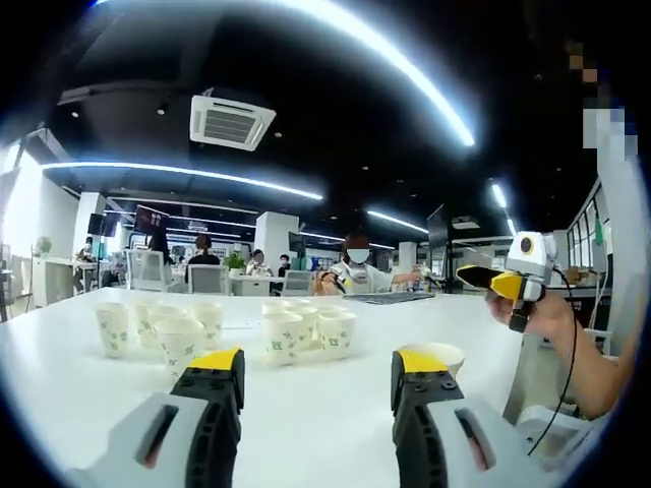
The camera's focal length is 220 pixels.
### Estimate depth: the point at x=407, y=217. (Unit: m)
5.393

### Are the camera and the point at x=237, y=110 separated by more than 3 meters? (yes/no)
no

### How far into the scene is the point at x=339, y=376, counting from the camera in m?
0.296

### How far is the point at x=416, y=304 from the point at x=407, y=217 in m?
4.860

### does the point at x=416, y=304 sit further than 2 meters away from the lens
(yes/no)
no

